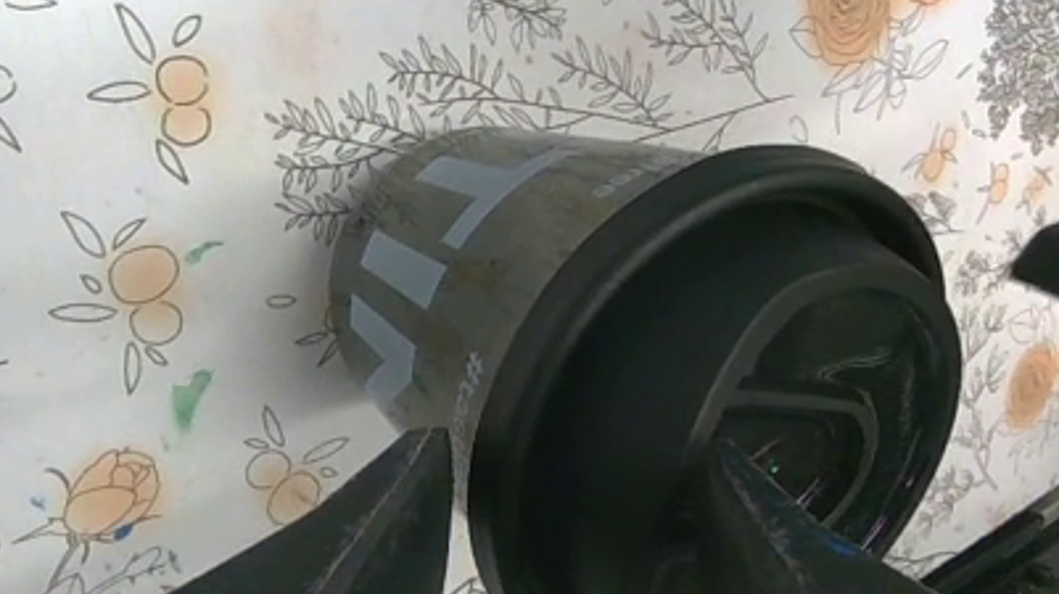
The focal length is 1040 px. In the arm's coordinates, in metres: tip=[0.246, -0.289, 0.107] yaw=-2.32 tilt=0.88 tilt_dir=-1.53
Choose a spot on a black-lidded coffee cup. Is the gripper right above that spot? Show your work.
Black-lidded coffee cup: pixel (600, 310)
Going straight down, the gripper lands at: (566, 459)
Offset right in the image ≈ 0.000 m
Offset up in the image ≈ 0.023 m
Image right, in the arm's axes = (cos(yaw), sin(yaw)) = (cos(-2.32), sin(-2.32)) = (-0.681, -0.732)
Image up, in the arm's axes = (-sin(yaw), cos(yaw)) = (0.732, -0.681)
Move = offset right × image right + offset up × image up = 0.000 × (-0.681, -0.732) + 0.023 × (0.732, -0.681) = (0.017, -0.016) m
Goal = tip + move = (0.246, -0.289) + (0.017, -0.016) = (0.263, -0.305) m
Distance to move = √(0.017² + (-0.016)²) = 0.023 m
Lined up (within 0.02 m)? 0.023 ≥ 0.02, so no
